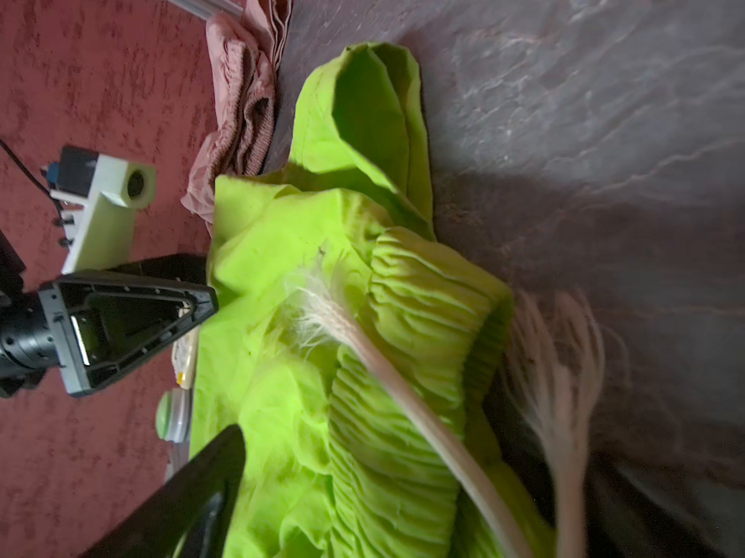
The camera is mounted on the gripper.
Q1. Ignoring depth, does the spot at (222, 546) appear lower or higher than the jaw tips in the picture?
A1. lower

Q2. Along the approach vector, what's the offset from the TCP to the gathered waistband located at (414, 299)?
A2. about 1.4cm

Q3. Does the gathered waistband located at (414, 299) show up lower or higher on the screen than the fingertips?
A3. higher

